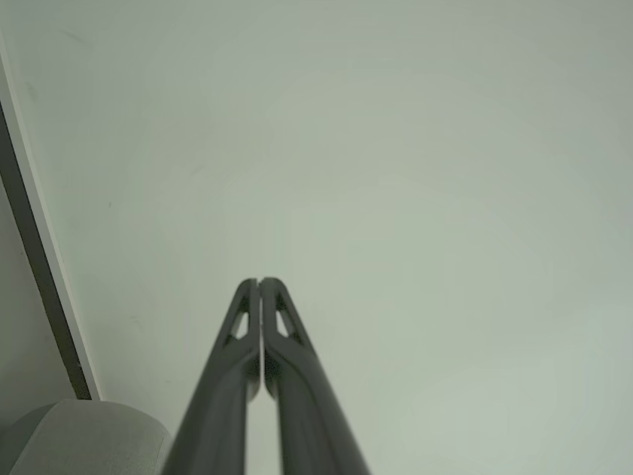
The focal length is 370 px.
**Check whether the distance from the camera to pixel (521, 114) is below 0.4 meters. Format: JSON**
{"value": false}

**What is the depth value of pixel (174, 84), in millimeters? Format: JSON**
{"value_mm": 582}

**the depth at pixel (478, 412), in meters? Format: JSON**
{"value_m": 0.999}

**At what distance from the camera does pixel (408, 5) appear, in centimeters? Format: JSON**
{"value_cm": 58.4}

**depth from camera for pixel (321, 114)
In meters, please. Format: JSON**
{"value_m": 0.635}

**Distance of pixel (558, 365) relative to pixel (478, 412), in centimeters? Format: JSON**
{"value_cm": 22.2}

